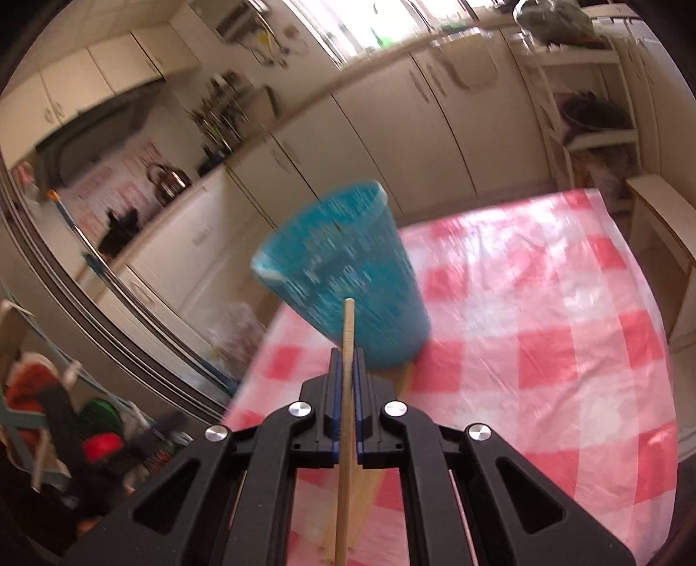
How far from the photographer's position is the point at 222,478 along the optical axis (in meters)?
0.05

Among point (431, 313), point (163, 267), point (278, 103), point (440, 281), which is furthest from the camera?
point (278, 103)

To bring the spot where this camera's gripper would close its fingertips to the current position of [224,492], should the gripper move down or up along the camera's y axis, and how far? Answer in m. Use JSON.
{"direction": "down", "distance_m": 0.017}

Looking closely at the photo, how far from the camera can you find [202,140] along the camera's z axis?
157.7cm

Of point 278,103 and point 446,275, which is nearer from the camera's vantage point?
point 446,275

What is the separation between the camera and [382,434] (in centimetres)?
7.3

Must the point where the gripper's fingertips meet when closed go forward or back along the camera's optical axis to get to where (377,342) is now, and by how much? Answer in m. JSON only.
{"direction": "forward", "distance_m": 0.116}

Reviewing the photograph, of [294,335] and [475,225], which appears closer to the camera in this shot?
[475,225]

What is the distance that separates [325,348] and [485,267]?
0.23 m

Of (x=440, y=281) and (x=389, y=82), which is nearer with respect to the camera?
(x=440, y=281)

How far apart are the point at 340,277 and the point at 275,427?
13.4 centimetres

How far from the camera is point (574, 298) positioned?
19.5 cm

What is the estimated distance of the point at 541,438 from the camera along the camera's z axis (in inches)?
5.53

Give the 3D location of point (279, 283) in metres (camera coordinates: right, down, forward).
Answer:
(-0.050, -0.006, 0.191)

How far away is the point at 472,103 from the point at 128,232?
1613mm

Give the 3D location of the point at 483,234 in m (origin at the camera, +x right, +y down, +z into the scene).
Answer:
(0.187, -0.079, 0.331)

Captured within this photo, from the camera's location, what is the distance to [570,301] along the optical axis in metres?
0.20

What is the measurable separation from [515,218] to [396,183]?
35.50 inches

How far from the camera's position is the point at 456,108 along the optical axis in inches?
30.62

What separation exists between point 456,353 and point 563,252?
6.98 inches

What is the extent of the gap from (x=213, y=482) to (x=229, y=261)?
4.512 feet

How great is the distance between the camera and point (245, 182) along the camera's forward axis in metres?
1.35

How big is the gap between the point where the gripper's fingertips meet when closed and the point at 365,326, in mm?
101

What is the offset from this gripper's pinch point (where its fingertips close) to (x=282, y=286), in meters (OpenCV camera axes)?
(-0.049, -0.041, 0.064)

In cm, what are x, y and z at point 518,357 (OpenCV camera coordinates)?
(15.4, 5.9, 20.2)

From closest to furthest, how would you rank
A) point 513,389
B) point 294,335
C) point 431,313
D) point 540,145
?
point 513,389, point 431,313, point 294,335, point 540,145

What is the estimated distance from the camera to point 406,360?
273mm
